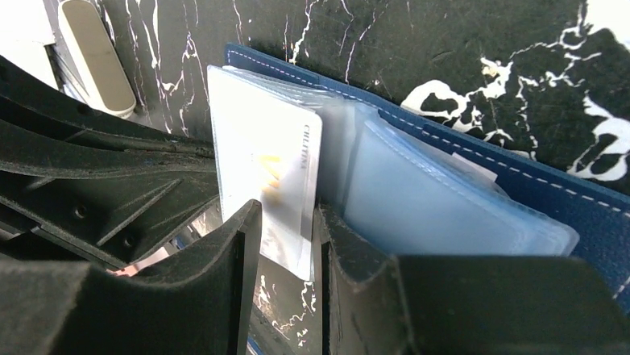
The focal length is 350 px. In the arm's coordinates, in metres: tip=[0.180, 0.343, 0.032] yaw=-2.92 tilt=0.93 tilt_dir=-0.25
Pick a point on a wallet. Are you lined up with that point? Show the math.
Wallet: pixel (600, 213)
Where the gripper would land if it went straight down: (285, 206)
Gap right in the image ≈ 0.094 m
Gap up in the image ≈ 0.041 m
Image right, in the arm's axes = (cos(yaw), sin(yaw)) = (cos(-2.92), sin(-2.92)) = (-0.976, -0.220)
Image up, in the arm's axes = (-sin(yaw), cos(yaw)) = (0.220, -0.976)
Move = gap right * image right + gap up * image up = 0.094 * (-0.976, -0.220) + 0.041 * (0.220, -0.976) = (-0.083, -0.061) m
Goal = tip + move = (0.180, 0.343) + (-0.083, -0.061) = (0.097, 0.282) m
Distance to move = sqrt((-0.083)^2 + (-0.061)^2) = 0.103 m
Lined up (within 0.02 m)? 0.103 >= 0.02, so no
